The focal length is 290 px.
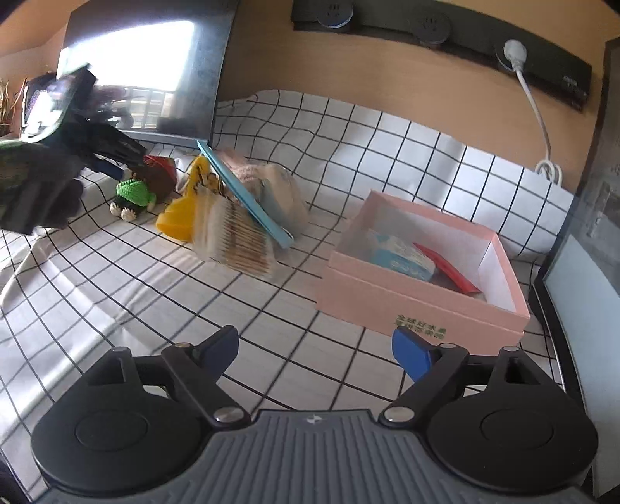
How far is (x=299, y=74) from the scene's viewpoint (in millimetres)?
425

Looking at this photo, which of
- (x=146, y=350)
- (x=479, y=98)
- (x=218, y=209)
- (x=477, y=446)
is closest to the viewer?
(x=477, y=446)

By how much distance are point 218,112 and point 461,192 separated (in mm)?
426

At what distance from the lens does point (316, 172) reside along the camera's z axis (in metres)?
0.45

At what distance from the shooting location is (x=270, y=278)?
0.30 meters

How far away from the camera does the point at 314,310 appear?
0.915ft

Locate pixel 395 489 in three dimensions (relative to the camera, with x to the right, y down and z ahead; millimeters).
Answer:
(13, 38, 34)

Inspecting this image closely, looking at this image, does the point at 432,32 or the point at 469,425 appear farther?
the point at 432,32

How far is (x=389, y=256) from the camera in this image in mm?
305

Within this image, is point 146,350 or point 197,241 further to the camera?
point 197,241

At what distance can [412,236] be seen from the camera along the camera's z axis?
0.40m

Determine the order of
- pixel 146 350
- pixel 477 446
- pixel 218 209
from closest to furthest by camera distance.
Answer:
pixel 477 446, pixel 146 350, pixel 218 209

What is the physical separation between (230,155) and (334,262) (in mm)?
299

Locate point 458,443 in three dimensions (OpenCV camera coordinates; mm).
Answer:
(28, 36, 42)

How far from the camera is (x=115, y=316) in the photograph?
0.737ft

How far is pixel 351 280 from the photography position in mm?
254

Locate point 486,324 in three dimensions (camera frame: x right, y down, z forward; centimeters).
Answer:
(15.4, 6.2, 22.3)

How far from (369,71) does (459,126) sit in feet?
0.55

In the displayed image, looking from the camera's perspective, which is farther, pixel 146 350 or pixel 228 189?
pixel 228 189

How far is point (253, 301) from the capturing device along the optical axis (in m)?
0.27

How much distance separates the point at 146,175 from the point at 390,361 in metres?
0.40

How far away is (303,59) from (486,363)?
0.50m

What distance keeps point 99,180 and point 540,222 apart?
2.277 ft
